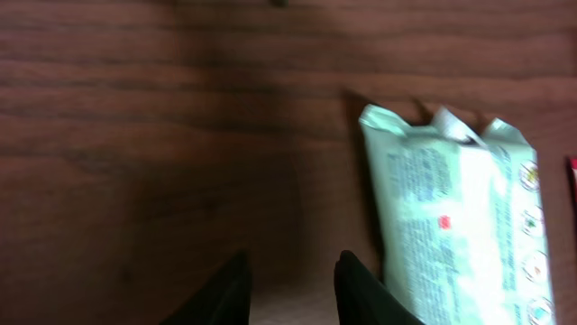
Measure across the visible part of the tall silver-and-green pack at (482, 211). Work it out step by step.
Physical size ≈ 7.0 cm
Endpoints: (380, 224), (540, 205)
Size in the image = sqrt((540 - 380)^2 + (224 - 205)^2) = 161 px
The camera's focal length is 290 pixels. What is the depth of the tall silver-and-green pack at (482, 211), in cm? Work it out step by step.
Depth = focal length * physical size / size in the image = 290 * 7.0 / 161 = 12.6 cm
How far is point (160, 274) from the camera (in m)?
0.110
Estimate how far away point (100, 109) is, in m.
0.115
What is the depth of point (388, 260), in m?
0.119
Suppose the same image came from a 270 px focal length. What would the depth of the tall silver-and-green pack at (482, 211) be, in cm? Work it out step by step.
Depth = focal length * physical size / size in the image = 270 * 7.0 / 161 = 11.7 cm
